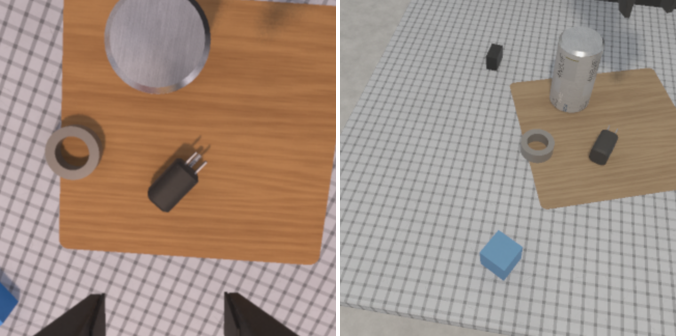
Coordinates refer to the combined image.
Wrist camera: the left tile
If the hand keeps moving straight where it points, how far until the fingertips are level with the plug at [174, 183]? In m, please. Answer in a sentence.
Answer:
Projected onto the approach axis, the distance from the fingertips to the plug at [174, 183] comes to 0.201 m.
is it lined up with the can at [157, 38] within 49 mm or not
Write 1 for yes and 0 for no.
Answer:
0
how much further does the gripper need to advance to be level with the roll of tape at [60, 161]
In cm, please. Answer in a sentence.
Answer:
Along the tool axis, the roll of tape at [60, 161] sits beyond the tool tip by 22.3 cm.
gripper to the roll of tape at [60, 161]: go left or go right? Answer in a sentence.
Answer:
The roll of tape at [60, 161] is positioned to the gripper's left.
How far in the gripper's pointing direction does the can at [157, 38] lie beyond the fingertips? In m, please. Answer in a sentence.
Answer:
Moving straight along its axis, the tool tip reaches the level of the can at [157, 38] after 0.106 m.
